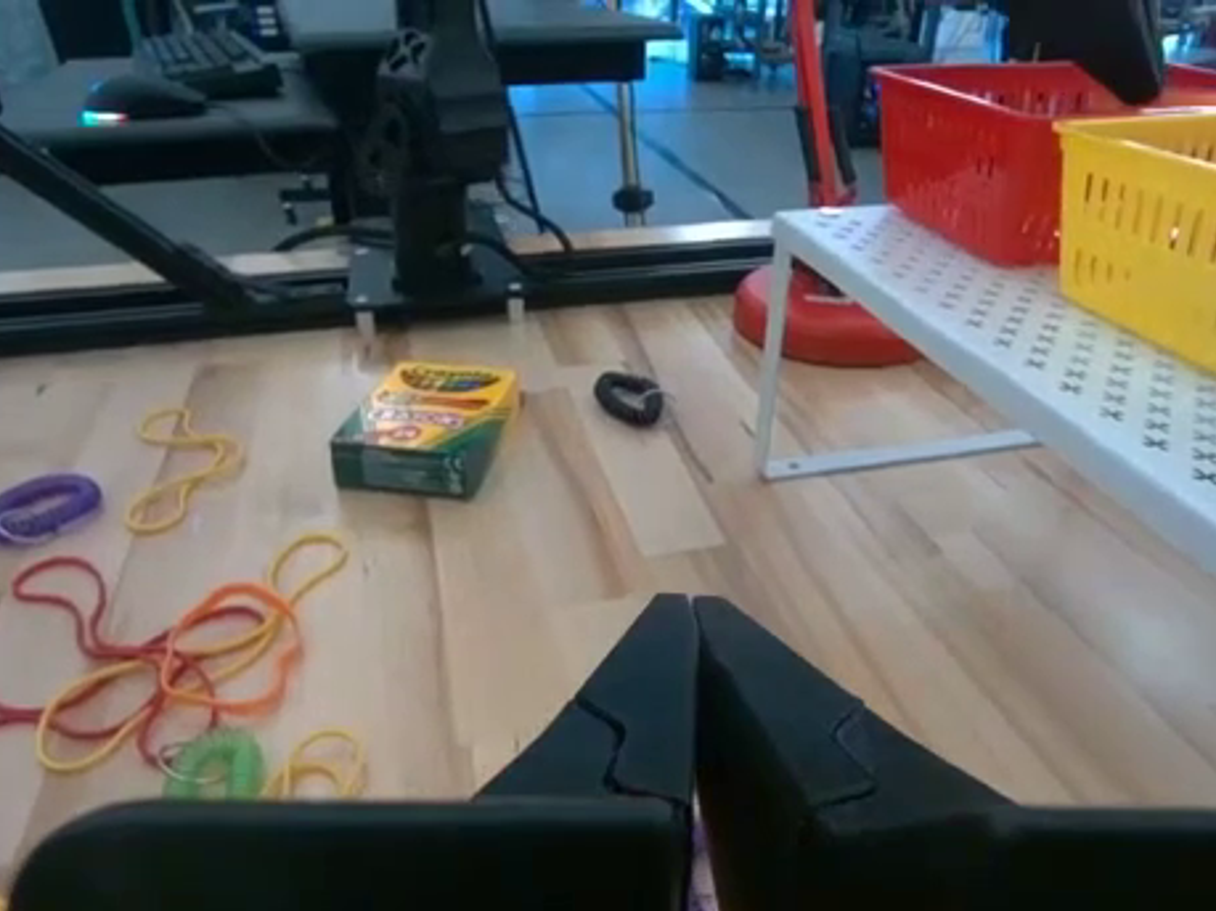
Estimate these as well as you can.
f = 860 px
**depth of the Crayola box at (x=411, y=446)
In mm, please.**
428 millimetres

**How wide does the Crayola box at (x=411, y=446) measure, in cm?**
8.1 centimetres

